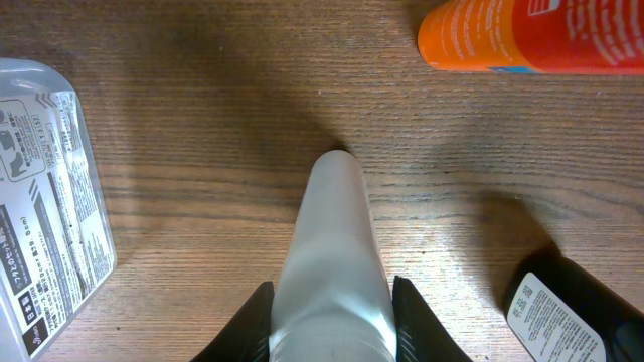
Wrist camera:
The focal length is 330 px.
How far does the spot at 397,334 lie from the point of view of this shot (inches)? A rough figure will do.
3
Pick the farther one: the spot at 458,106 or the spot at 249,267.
spot at 249,267
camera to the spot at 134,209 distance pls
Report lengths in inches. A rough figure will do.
7
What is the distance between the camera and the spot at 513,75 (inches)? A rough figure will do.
6
